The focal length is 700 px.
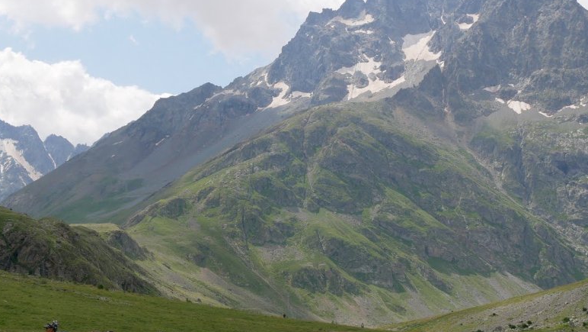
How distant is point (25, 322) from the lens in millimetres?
74501

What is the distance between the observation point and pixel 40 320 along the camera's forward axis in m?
76.9

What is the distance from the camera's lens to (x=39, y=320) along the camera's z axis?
76.8 m

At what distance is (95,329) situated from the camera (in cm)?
7842
